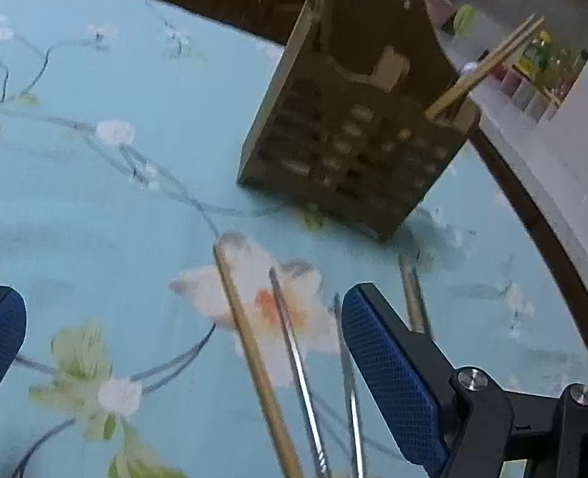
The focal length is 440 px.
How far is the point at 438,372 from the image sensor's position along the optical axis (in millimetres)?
86

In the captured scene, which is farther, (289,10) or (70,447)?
(289,10)

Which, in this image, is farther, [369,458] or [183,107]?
[183,107]

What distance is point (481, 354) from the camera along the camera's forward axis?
13.36 inches

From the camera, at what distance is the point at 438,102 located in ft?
1.071

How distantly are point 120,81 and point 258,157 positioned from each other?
15.0cm

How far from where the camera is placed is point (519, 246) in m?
0.534

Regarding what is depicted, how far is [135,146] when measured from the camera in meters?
0.299

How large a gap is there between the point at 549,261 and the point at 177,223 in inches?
22.00

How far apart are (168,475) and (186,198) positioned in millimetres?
183

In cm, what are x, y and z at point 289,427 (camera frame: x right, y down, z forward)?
(0.3, 9.8, 21.6)

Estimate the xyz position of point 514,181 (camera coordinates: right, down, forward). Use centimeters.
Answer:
(37.5, -7.8, 66.9)

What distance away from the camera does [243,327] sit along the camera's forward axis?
0.803ft

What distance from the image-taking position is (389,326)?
0.329ft

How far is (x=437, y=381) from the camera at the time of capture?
84 mm

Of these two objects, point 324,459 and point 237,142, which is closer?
point 324,459

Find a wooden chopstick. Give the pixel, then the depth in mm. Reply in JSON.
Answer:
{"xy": [273, 408], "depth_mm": 219}

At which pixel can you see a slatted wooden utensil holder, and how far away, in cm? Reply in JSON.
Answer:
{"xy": [351, 136], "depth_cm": 30.9}

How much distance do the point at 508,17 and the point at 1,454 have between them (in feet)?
5.851
